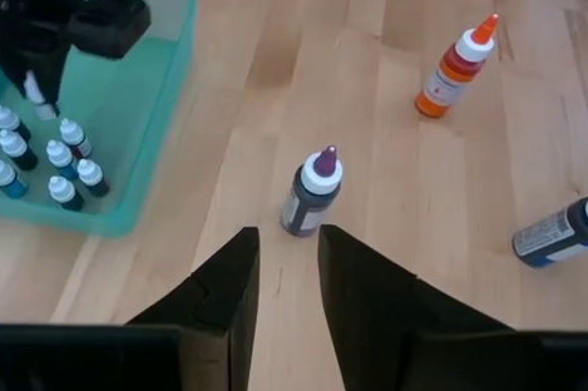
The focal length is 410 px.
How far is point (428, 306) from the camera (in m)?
0.064
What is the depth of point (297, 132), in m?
0.412
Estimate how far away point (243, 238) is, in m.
0.096
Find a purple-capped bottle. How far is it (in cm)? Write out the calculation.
Location: (317, 174)
Edges: (293, 180), (333, 200)
Apparent size = √((333 - 293)² + (200 - 180)²) = 45 px
True size ≈ 3.2 cm
Distance = focal length · true size / apparent size = 410 · 3.2 / 45 = 29.2 cm
